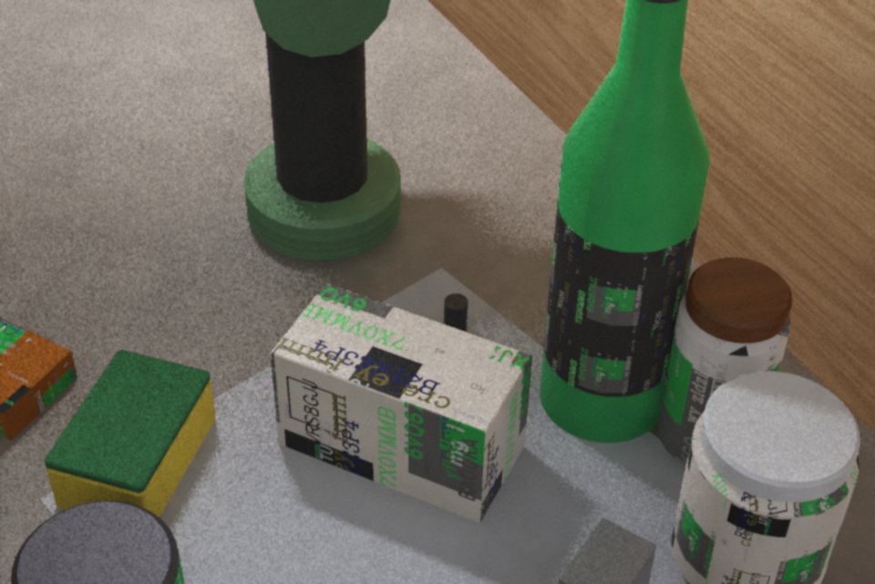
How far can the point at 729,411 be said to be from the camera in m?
0.717

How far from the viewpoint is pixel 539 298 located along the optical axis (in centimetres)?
93.1

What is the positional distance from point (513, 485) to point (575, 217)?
0.554 feet

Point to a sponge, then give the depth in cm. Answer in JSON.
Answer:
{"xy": [132, 433], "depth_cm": 78.8}

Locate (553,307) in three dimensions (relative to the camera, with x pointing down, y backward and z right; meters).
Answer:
(0.009, -0.803, 0.065)

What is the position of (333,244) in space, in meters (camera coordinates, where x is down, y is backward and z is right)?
(-0.031, -0.941, -0.069)

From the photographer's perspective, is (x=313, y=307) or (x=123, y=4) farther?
(x=123, y=4)

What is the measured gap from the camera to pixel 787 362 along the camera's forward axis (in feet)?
2.929

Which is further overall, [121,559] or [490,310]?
[490,310]

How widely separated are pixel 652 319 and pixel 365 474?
185 mm

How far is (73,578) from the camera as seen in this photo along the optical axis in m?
0.725

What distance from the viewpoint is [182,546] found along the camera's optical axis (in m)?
0.783

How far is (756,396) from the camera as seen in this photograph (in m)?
0.724

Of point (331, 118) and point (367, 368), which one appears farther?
point (331, 118)

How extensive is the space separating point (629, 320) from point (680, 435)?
84mm

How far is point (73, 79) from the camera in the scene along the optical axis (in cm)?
110.0

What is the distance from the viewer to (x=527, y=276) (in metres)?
0.946

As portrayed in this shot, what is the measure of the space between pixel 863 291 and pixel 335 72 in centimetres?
47.1
